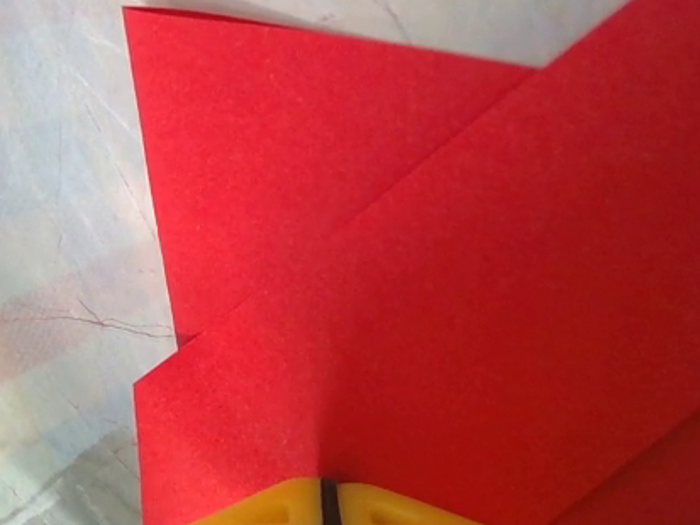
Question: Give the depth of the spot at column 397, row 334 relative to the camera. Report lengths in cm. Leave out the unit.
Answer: 7.1

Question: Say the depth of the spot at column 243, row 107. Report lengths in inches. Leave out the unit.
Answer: 2.9

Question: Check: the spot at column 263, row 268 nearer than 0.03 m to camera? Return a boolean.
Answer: false

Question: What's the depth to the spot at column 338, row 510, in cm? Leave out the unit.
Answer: 7.8

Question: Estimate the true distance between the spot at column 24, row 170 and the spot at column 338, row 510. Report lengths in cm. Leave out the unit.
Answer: 8.4

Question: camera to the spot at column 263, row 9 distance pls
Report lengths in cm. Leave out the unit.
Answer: 6.6

